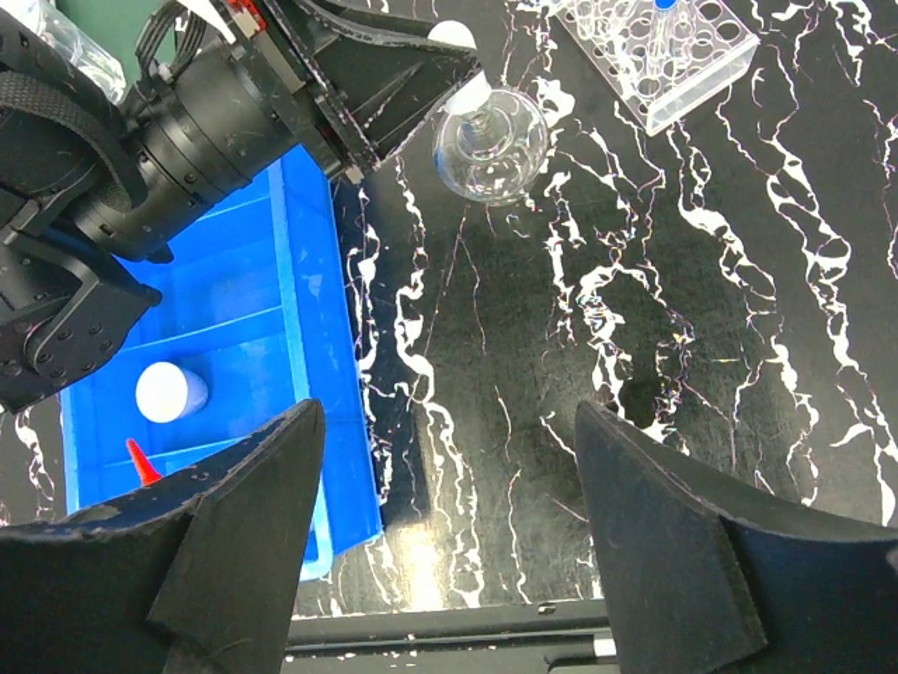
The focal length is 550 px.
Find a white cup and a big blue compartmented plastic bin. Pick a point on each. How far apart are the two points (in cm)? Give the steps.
White cup: pixel (170, 392), depth ≈ 41.4 cm
Big blue compartmented plastic bin: pixel (272, 351), depth ≈ 43.7 cm
Difference across the image ≈ 7.7 cm
Depth difference = 43.7 - 41.4 = 2.3 cm
Straight-line distance = √(difference across the image² + depth difference²) = √(7.7² + 2.3²) = 8.0 cm
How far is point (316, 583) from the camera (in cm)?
41.0
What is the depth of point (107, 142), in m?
0.22
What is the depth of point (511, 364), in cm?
39.0
